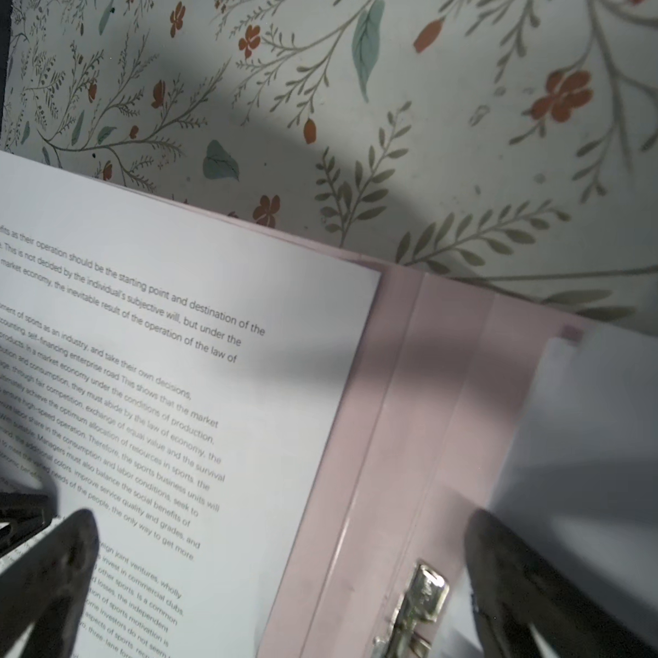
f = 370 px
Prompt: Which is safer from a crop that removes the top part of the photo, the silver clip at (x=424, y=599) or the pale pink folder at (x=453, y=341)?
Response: the silver clip

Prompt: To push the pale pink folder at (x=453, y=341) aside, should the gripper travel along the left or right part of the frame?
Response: right

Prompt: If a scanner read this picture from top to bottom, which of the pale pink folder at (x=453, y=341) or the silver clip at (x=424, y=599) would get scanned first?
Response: the pale pink folder

